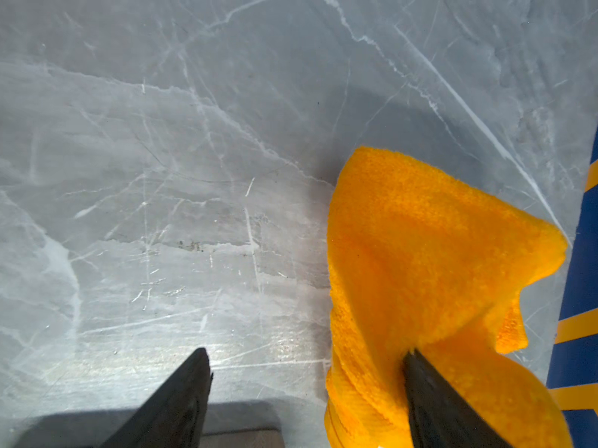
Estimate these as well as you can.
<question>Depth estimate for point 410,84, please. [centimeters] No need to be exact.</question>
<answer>16 centimeters or so.</answer>
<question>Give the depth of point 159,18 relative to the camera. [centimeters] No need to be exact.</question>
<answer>Roughly 13 centimeters from the viewpoint.</answer>
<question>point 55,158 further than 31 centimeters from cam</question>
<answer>No.</answer>
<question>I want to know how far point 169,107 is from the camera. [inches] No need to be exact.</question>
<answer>It's about 5 inches away.</answer>
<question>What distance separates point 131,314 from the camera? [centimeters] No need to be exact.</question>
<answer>15 centimeters.</answer>
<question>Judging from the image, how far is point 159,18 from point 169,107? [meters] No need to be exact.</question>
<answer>About 0.04 meters, straight-line.</answer>
